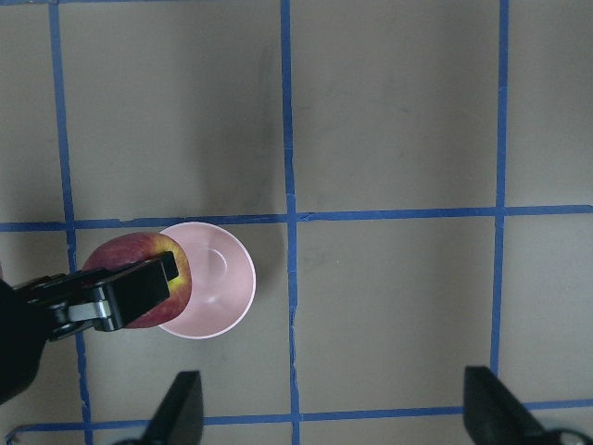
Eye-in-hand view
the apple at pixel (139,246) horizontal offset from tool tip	left: 0.14 metres
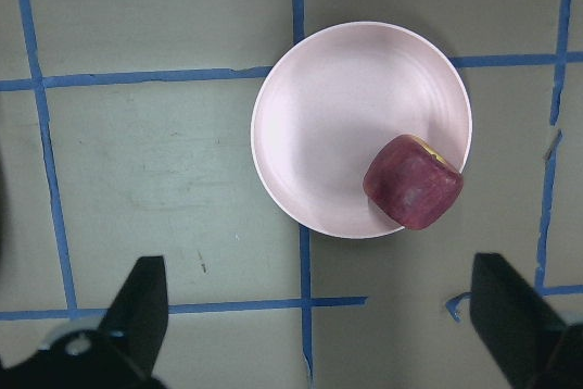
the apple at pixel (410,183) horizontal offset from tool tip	right: 0.09 metres
